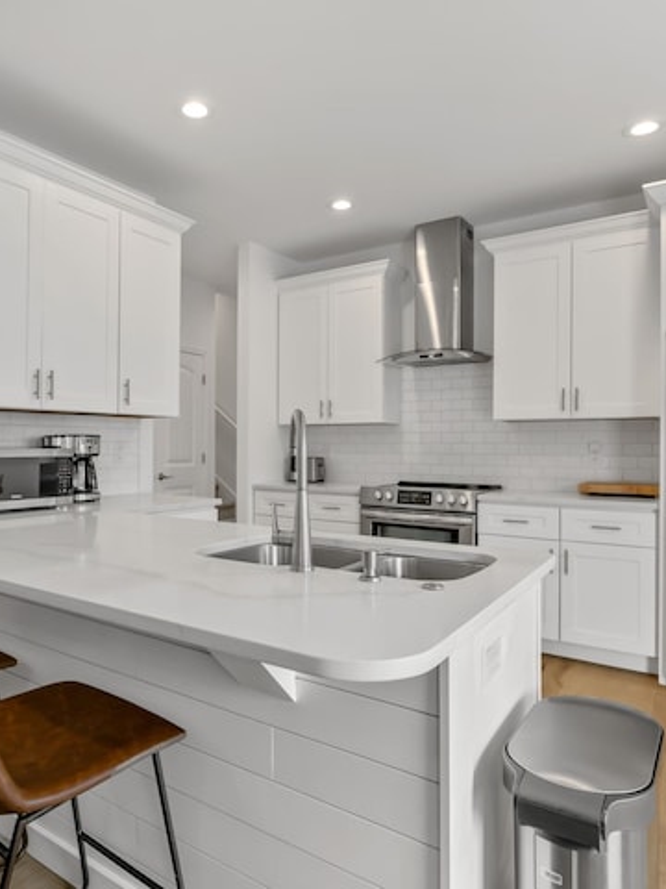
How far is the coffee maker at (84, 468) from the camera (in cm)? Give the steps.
Opposite edges: (87, 433), (85, 502)
Actual size ≈ 38.4 cm
Size in pixels = sqrt((87 - 85)^2 + (502 - 433)^2) = 69 px
Focal length ≈ 630 px
Distance from the camera = focal length * actual size / size in pixels = 630 * 38.4 / 69 = 350.6 cm
